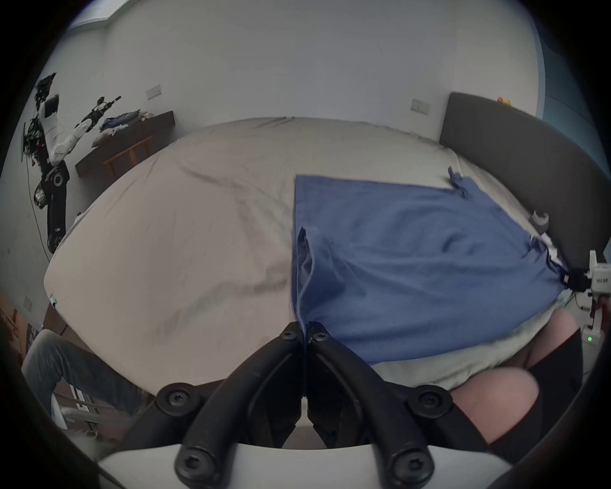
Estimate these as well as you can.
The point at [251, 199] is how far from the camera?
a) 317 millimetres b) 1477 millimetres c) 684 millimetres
a

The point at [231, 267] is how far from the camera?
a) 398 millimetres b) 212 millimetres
b

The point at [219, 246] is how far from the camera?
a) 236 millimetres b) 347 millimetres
a

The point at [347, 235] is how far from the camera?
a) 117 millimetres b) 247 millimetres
b

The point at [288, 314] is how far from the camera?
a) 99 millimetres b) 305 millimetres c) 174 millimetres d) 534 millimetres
c

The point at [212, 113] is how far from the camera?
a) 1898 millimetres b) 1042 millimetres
b

